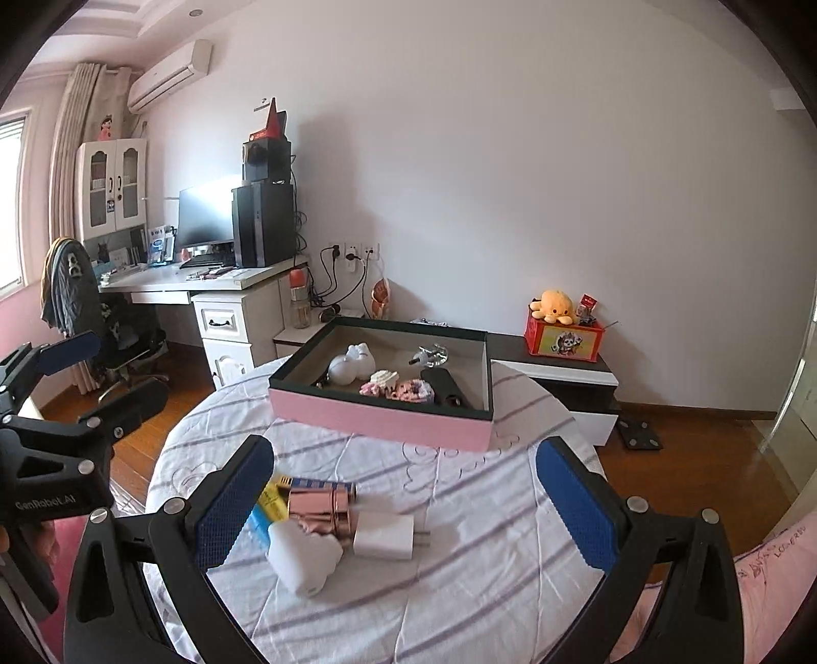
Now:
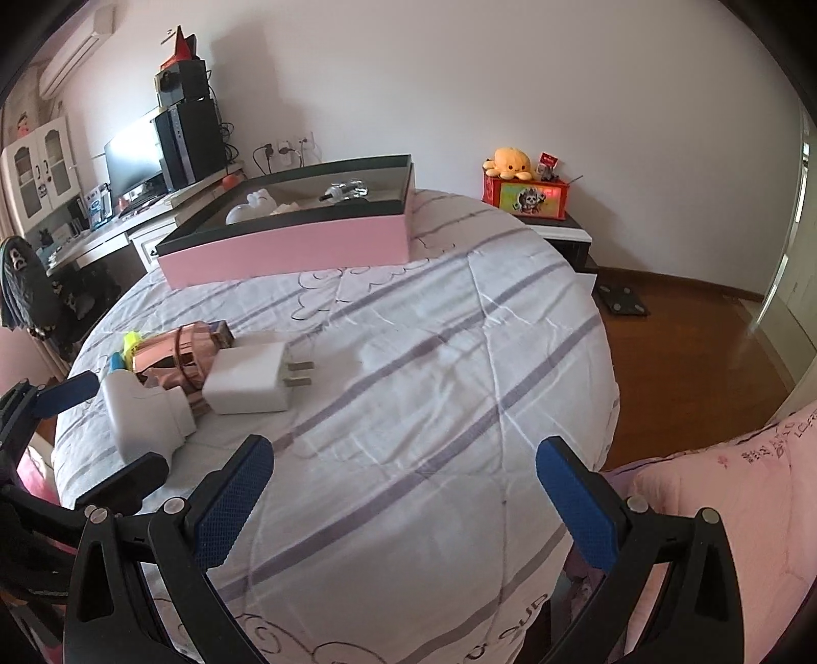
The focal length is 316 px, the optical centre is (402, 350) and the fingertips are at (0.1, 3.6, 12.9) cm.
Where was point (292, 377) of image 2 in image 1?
[417, 541]
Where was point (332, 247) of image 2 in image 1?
[431, 431]
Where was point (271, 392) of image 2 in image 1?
[407, 552]
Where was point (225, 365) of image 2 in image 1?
[369, 526]
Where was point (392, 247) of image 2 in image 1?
[477, 441]
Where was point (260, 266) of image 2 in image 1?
[366, 428]
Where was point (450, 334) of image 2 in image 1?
[515, 519]
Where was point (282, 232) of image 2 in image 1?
[391, 412]
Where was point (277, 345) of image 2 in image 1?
[407, 518]
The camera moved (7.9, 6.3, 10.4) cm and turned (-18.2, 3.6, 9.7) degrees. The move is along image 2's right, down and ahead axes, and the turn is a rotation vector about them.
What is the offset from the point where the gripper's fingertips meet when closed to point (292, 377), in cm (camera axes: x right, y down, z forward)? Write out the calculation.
Same point in image 1: (417, 541)
Lens distortion: too large to triangulate
Estimated depth ≈ 17.2 cm
Right of the camera ≈ -6.3 cm
Down from the camera ≈ 1.6 cm
Offset = (right, down, depth) - fingertips = (-6.3, 1.6, 17.2) - (0.1, 3.6, 12.9) = (-6.4, -2.0, 4.3) cm
Between the fingers? no
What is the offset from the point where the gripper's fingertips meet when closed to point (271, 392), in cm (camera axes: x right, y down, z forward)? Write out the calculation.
Same point in image 1: (407, 552)
Lens distortion: too large to triangulate
Estimated depth ≈ 15.4 cm
Right of the camera ≈ -6.8 cm
Down from the camera ≈ 2.2 cm
Offset = (right, down, depth) - fingertips = (-6.8, 2.2, 15.4) - (0.1, 3.6, 12.9) = (-6.9, -1.4, 2.5) cm
Between the fingers? no
